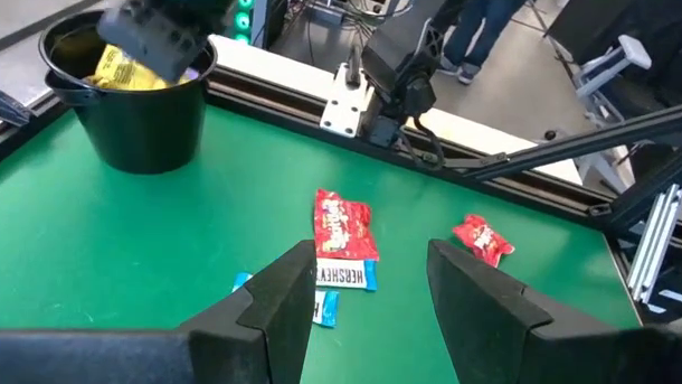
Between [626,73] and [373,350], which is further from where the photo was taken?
[626,73]

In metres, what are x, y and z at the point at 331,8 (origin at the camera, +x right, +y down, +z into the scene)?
(-0.063, -1.195, 2.358)

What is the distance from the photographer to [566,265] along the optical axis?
17.80 inches

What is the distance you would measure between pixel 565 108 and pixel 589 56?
76.7cm

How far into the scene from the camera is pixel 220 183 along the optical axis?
1.326 feet

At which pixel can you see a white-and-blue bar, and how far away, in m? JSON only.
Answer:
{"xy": [341, 274], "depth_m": 0.357}

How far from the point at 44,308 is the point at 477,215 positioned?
0.444m

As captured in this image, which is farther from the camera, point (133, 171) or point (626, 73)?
point (626, 73)

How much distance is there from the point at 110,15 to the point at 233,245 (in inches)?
8.36

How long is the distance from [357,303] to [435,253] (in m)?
0.264

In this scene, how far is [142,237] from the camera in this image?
0.338m

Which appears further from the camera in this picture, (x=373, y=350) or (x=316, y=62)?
(x=316, y=62)

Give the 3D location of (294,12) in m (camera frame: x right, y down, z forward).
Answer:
(-0.281, -1.079, 2.183)

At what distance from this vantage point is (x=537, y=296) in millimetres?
70

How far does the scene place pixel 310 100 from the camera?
525 millimetres

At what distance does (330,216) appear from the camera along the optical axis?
396 millimetres

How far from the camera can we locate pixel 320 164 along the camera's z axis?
0.465 metres

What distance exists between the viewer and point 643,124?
402 millimetres

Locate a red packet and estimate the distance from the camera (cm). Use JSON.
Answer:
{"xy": [341, 227], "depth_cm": 39.0}
